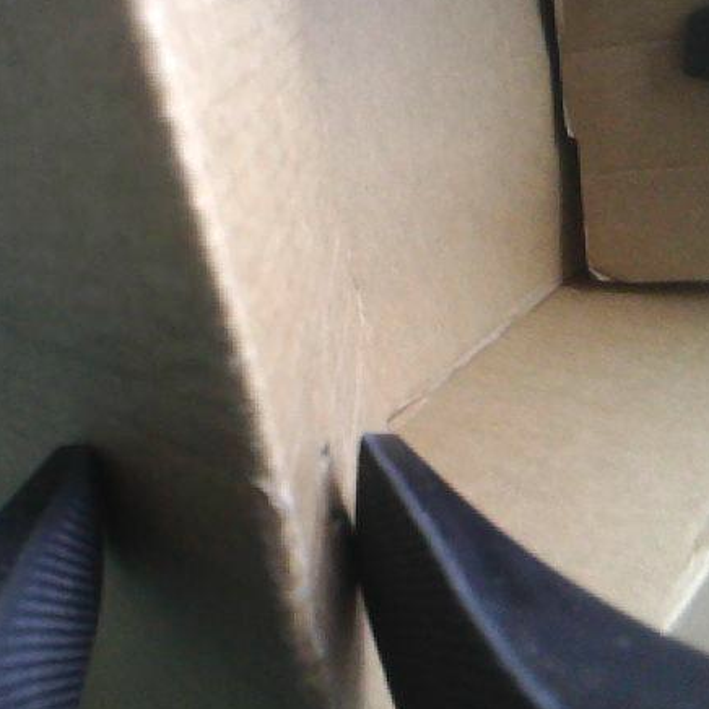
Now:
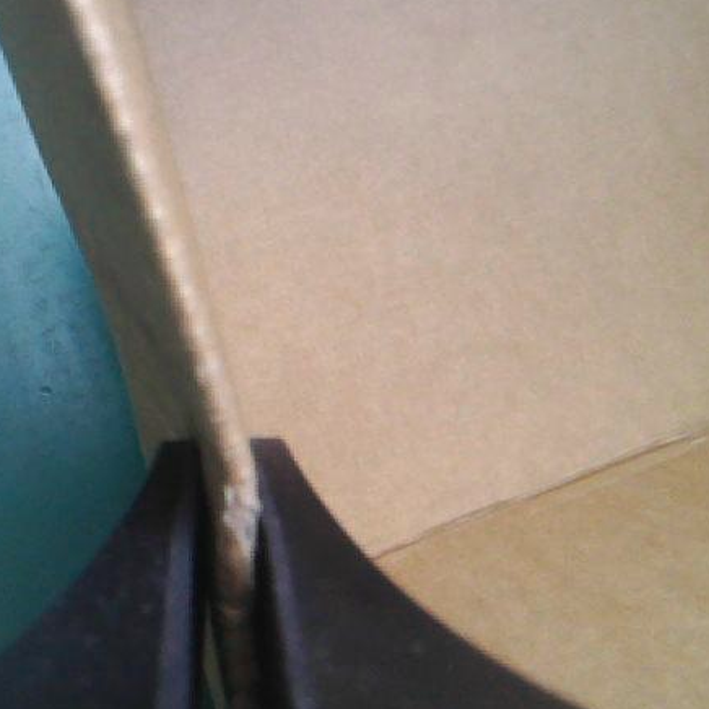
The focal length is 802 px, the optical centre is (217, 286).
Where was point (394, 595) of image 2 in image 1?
on the gripper
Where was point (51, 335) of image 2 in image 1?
out of view
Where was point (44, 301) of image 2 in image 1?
out of view
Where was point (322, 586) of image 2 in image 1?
on the gripper
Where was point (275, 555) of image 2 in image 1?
on the gripper
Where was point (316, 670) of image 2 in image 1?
on the gripper
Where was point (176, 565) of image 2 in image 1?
on the gripper
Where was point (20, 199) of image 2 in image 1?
out of view
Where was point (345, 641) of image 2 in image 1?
on the gripper
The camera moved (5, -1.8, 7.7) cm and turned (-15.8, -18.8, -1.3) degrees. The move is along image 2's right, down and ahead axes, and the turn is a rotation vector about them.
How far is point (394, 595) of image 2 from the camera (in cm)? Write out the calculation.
Same point in image 1: it moves with the camera, so can't triangulate
Depth by eye ≈ 7.6 cm
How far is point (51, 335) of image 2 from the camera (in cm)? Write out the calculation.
Same point in image 1: out of view, so can't triangulate
Depth by eye ≈ 27.2 cm
